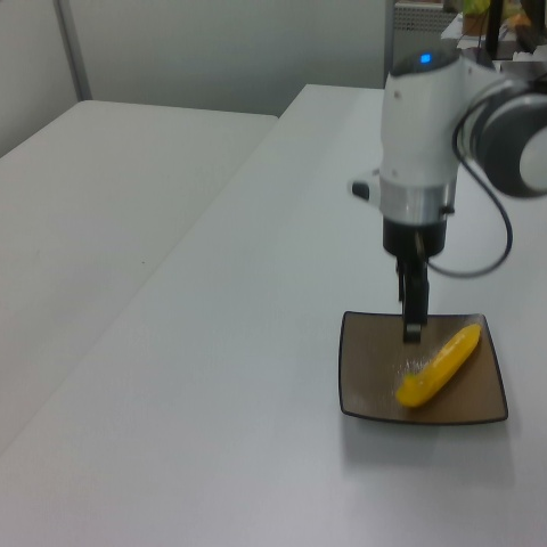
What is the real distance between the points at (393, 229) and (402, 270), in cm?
6.5
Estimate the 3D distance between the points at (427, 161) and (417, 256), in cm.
12.3
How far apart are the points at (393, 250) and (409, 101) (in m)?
0.19
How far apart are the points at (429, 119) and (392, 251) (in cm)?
17.5
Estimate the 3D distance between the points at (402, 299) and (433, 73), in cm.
27.6
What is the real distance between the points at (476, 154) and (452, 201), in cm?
7.7
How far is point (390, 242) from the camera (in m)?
0.83
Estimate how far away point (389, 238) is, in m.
0.83
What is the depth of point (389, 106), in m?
0.74
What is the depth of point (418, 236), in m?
0.81
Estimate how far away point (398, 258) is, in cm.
83.0
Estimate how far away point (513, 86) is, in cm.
72.4
